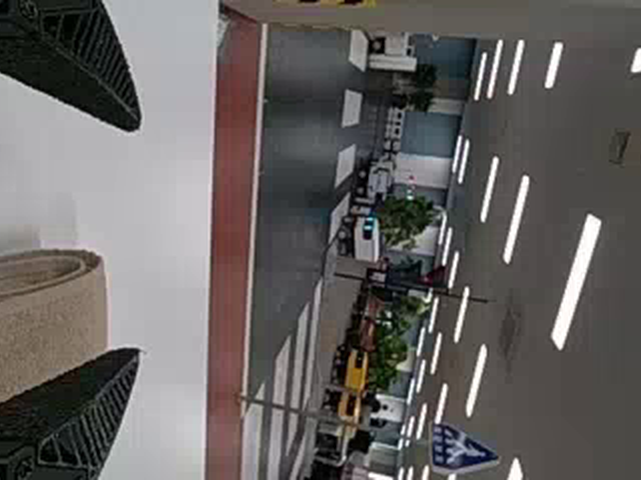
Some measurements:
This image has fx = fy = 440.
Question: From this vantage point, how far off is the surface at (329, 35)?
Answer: That's 16.4ft.

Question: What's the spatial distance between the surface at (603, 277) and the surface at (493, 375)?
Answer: About 10.4ft.

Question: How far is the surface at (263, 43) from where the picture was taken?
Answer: Somewhere near 9.9ft.

